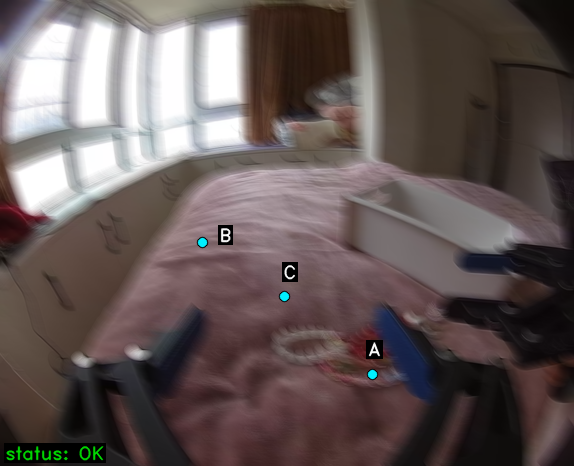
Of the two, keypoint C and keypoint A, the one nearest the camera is keypoint A.
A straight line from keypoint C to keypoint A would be 14.5 centimetres long.
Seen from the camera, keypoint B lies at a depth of 38.5 centimetres.
